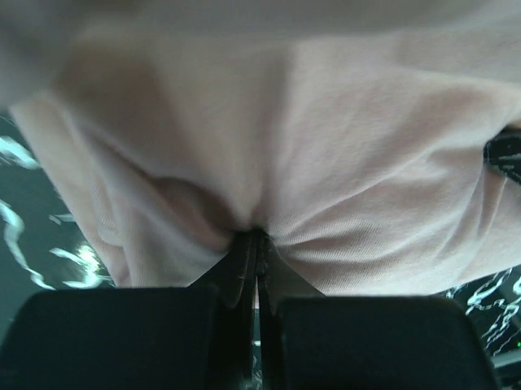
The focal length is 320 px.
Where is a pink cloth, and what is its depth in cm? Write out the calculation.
Position in the image: (339, 144)
Edge pixels: (42, 164), (481, 154)
Span in the image = sqrt((481 - 42)^2 + (164 - 154)^2) = 439 px
Physical span ≈ 16.9 cm
Depth = focal length * physical span / span in the image = 320 * 16.9 / 439 = 12.3 cm
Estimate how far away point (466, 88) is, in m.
0.114
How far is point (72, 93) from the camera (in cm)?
9.2
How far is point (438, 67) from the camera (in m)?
0.108
